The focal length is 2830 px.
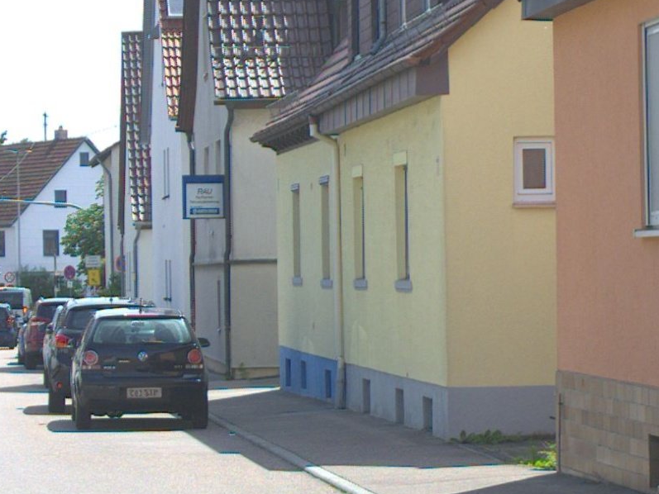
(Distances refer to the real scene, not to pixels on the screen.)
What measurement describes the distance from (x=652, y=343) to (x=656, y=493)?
1.06 meters

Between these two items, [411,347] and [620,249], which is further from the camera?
[411,347]

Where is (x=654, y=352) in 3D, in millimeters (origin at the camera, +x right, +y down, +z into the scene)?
(2283, 740, 20037)

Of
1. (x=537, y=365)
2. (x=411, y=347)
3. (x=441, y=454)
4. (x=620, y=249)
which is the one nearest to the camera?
(x=620, y=249)

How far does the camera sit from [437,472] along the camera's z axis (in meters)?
23.9

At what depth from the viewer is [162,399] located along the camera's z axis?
1329 inches

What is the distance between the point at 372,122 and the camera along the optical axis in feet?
111

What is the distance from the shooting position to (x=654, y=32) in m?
19.9

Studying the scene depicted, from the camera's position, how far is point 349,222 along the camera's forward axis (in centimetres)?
3810

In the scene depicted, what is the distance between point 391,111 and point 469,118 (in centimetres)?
379

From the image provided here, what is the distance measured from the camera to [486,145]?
28.1 meters

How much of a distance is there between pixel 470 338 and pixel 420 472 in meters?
4.72

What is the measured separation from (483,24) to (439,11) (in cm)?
625

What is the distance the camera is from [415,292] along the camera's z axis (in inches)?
1256

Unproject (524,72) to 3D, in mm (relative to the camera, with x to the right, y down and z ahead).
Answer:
(1923, -1717, 28147)

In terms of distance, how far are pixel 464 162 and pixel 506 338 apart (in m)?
1.78

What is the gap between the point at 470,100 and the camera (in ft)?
92.2

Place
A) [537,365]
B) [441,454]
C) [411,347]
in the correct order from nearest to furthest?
[441,454] → [537,365] → [411,347]

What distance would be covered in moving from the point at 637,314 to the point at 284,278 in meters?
30.7

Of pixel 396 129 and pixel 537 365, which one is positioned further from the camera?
pixel 396 129

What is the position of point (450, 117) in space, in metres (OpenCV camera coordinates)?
(1.24, -1.31, 29.17)

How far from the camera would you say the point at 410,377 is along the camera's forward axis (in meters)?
32.6

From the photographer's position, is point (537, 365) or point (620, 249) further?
point (537, 365)
